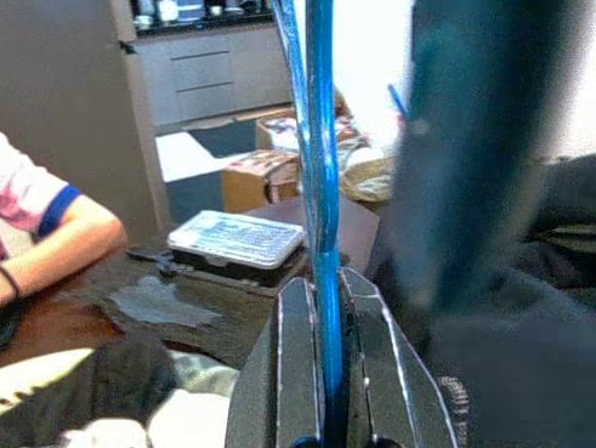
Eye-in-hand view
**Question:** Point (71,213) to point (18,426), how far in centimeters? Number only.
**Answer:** 37.1

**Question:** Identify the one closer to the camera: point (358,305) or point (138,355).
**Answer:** point (358,305)

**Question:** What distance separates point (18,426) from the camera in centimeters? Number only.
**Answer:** 34.4

